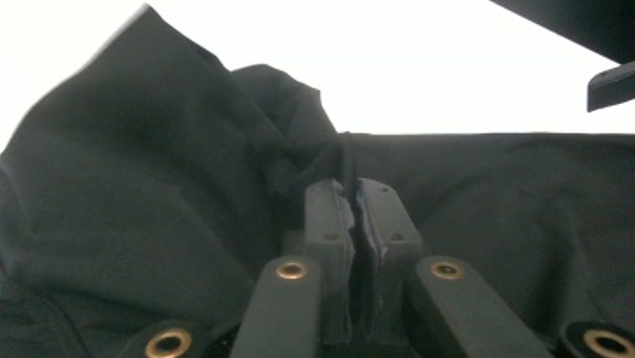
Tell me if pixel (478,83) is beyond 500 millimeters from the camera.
no
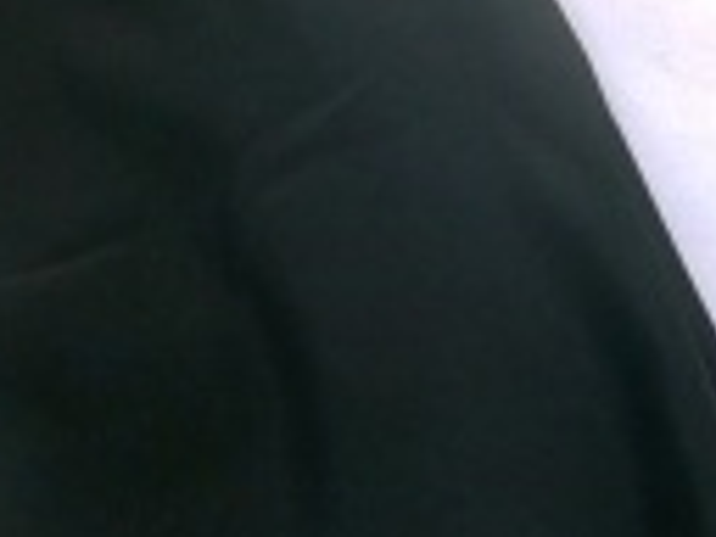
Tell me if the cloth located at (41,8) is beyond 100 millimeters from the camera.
yes
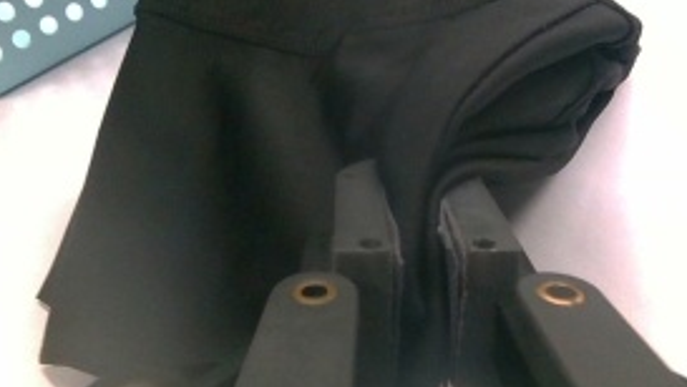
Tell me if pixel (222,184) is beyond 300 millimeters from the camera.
no
